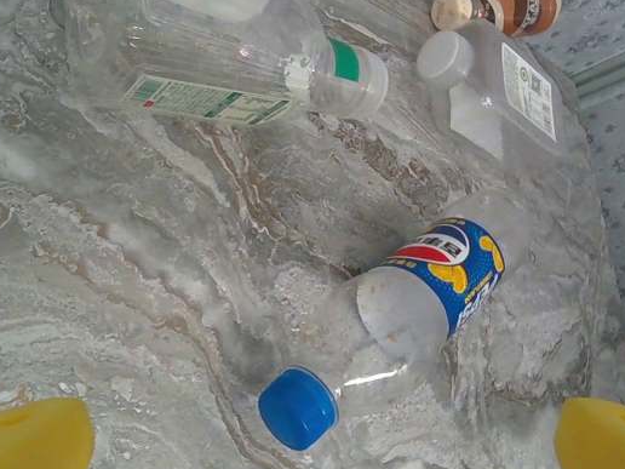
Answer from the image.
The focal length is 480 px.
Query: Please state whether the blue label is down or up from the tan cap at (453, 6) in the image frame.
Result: Down.
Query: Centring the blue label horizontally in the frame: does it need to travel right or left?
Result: Left.
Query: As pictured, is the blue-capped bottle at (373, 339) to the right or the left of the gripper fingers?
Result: Right.
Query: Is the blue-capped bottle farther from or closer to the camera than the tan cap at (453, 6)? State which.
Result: Closer.
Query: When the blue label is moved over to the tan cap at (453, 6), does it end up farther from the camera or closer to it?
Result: Farther.
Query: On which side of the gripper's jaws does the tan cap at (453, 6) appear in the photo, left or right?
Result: Right.
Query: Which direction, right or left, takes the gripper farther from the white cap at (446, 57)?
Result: Left.
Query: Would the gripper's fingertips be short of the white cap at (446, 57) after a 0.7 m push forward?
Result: No.
